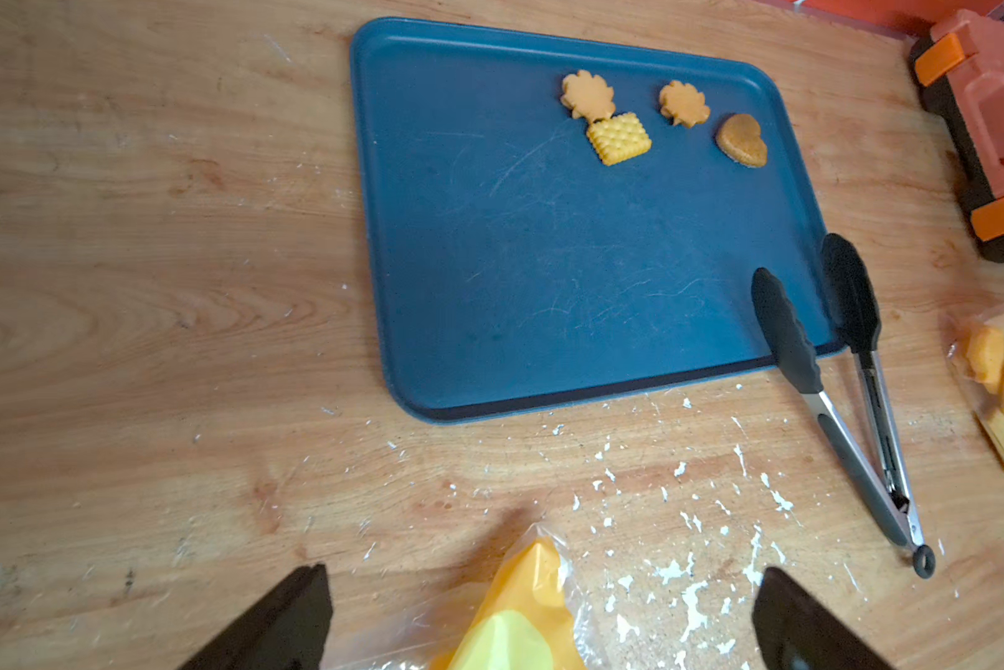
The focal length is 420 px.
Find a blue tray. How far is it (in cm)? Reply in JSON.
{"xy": [521, 280], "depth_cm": 28.5}
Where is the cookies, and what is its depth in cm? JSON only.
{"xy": [988, 358], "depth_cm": 38.0}
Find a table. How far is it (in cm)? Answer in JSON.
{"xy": [132, 315], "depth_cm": 21.9}
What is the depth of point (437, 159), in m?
0.29
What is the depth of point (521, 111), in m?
0.32
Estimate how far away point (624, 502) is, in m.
0.27
